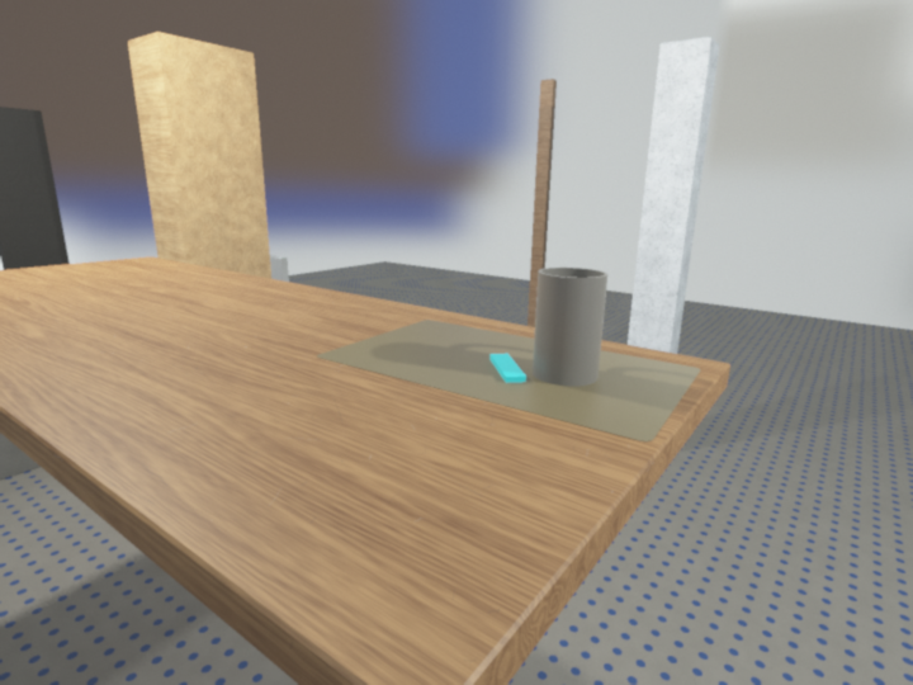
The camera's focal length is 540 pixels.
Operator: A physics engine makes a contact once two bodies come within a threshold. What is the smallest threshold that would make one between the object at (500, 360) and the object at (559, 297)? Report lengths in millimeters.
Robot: Approximately 13 mm.
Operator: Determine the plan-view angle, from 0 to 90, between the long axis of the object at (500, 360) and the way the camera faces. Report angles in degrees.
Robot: Approximately 9 degrees.
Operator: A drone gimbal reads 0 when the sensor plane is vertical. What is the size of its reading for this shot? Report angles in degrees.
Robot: Approximately 16 degrees.
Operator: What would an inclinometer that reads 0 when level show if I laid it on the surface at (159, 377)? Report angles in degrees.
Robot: Approximately 0 degrees.
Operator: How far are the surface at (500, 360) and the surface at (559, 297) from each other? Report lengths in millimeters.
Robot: Approximately 107 mm.
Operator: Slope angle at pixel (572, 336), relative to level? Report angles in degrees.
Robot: Approximately 90 degrees.
